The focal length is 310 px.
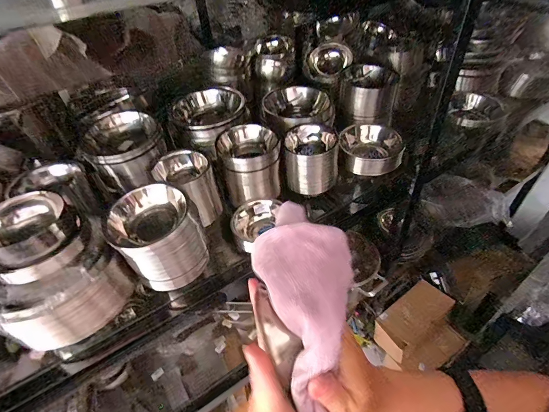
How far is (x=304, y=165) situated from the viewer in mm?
670

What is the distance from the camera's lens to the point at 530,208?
4.339 ft

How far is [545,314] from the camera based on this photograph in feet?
1.680

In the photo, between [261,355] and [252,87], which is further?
[252,87]

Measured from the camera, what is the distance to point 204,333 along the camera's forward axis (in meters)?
0.979

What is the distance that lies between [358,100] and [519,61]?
0.750 m

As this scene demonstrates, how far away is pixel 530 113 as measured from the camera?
1.203m

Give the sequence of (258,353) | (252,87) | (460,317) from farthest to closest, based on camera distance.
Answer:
1. (460,317)
2. (252,87)
3. (258,353)

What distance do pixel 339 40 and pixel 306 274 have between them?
964 millimetres

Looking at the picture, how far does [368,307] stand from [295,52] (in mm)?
1151

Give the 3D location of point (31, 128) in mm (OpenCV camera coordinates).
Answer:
(-600, -192, 807)

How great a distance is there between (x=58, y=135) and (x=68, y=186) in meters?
0.310

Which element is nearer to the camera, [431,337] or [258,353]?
[258,353]

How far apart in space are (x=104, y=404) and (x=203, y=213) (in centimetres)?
98.2

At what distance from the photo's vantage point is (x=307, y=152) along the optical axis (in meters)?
0.704

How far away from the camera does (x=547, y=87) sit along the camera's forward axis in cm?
110.7

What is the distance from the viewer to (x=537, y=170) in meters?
1.353

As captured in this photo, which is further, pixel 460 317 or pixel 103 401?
pixel 460 317

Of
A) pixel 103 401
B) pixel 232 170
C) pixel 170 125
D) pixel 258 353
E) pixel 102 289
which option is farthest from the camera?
pixel 103 401

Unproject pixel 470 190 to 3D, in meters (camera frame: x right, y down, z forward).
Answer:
(0.750, -0.059, 1.156)

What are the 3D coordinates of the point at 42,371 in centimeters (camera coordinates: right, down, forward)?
(-58.5, 41.9, 82.2)

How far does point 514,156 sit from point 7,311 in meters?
1.667

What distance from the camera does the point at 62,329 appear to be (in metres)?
0.526
